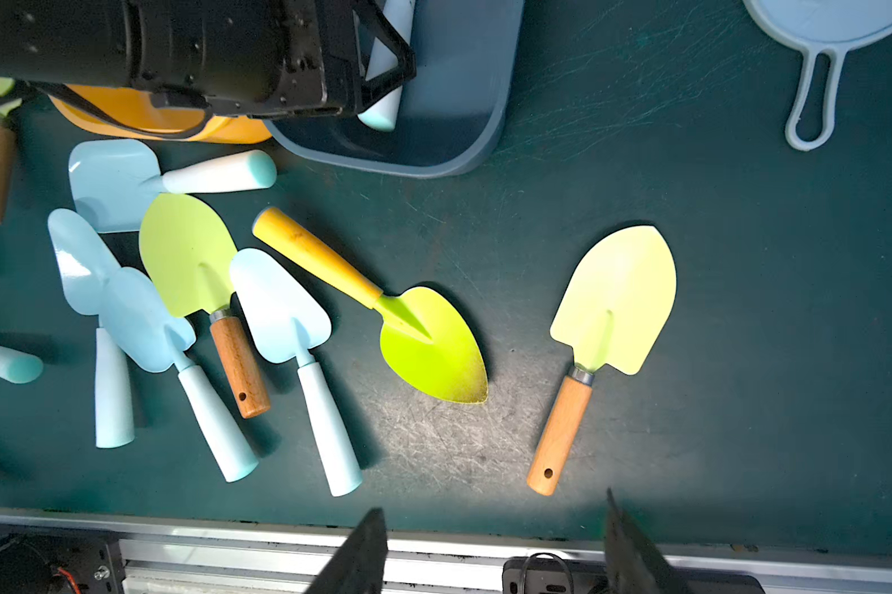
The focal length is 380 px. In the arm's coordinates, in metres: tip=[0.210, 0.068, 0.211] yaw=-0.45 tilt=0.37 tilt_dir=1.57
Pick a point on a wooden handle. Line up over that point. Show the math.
Wooden handle: pixel (573, 399)
Going straight down, the gripper lands at: (541, 355)
Gap right in the image ≈ 0.025 m
Gap up in the image ≈ -0.026 m
Image right, in the arm's axes = (cos(yaw), sin(yaw)) = (cos(-0.45), sin(-0.45)) = (0.900, -0.435)
Image up, in the arm's axes = (-sin(yaw), cos(yaw)) = (0.435, 0.900)
Move = gap right × image right + gap up × image up = 0.025 × (0.900, -0.435) + (-0.026) × (0.435, 0.900) = (0.011, -0.034) m
New position = tip + move = (0.210, 0.068) + (0.011, -0.034) = (0.221, 0.034) m
Length of the move = √(0.011² + (-0.034)²) = 0.036 m
Lined up to begin with (within 0.02 m)? 0.036 ≥ 0.02, so no
